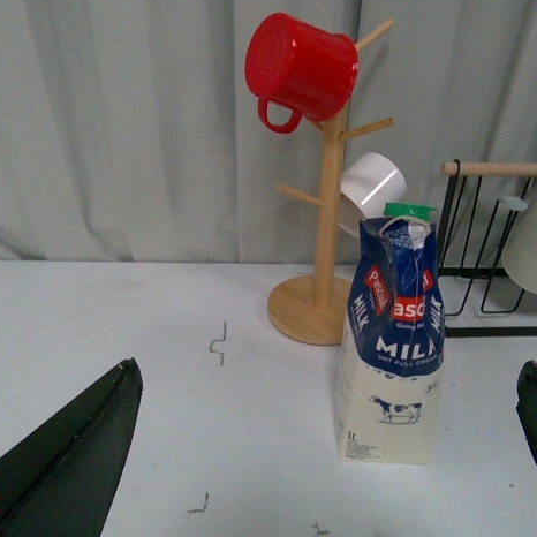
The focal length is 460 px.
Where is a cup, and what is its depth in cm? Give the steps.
Pixel: (300, 65)
Endpoints: (246, 60), (348, 97)
Apparent size = sqrt((348 - 246)**2 + (97 - 60)**2) = 109 px
Real size ~ 9.1 cm
Depth = focal length * real size / apparent size = 460 * 9.1 / 109 = 38.4 cm
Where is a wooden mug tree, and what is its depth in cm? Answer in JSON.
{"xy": [308, 303], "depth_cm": 53.5}
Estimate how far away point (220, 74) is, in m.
0.481
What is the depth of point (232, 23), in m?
0.455
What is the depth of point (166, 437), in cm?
39.2
